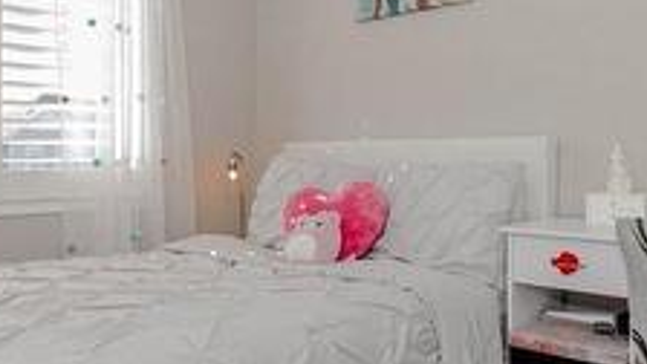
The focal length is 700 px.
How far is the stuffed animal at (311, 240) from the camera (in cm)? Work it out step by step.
Edges: (282, 238), (341, 238)
True size: about 22.5 cm
Size in pixels = 341 - 282 = 59 px
Distance = focal length * true size / size in pixels = 700 * 22.5 / 59 = 266.9 cm
